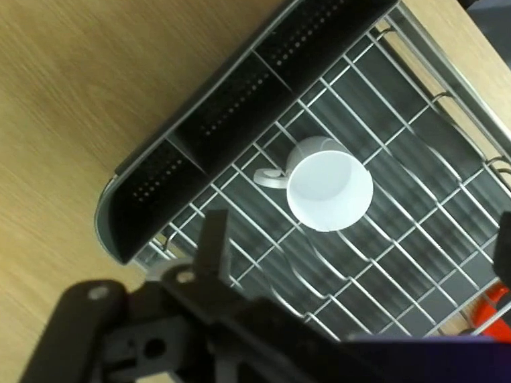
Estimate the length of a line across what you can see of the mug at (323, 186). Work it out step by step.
Real size ≈ 7.3 cm
Edge pixels: (296, 217), (352, 155)
Size in pixels = sqrt((352 - 296)^2 + (217 - 155)^2) = 84 px
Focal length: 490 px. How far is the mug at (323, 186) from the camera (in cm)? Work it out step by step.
Depth = focal length * real size / size in pixels = 490 * 7.3 / 84 = 42.6 cm
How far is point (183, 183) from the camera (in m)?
0.446
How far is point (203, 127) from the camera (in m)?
0.489
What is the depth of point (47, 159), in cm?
52.9
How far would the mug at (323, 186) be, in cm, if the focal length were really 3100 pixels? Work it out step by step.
Depth = focal length * real size / size in pixels = 3100 * 7.3 / 84 = 269.4 cm
